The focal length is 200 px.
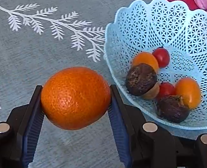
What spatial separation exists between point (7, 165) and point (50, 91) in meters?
0.046

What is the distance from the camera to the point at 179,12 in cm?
30.3

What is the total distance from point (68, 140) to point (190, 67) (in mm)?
212

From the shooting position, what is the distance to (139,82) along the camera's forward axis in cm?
21.8

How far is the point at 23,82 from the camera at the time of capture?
23.6cm

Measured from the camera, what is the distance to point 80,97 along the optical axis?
98mm

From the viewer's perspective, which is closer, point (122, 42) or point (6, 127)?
point (6, 127)

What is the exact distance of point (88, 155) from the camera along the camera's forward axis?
199 mm

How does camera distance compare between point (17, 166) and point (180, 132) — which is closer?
point (17, 166)

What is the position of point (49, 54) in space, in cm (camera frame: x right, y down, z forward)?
(-7.7, -4.1, 27.0)

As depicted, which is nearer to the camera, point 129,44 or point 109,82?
point 109,82

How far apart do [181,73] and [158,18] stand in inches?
3.97

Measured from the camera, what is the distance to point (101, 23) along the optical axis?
33.3cm

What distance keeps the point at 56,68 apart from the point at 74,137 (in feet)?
0.330

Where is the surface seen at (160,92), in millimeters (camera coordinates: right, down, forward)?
(72, 13, 241)

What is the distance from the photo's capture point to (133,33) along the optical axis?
296 mm

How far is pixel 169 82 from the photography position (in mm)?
251
